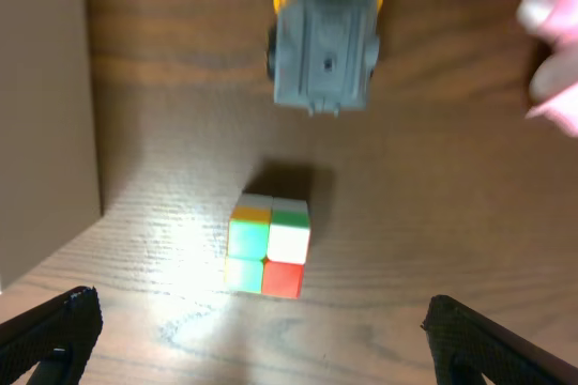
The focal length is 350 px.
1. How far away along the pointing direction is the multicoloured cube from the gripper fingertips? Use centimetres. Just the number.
11.1
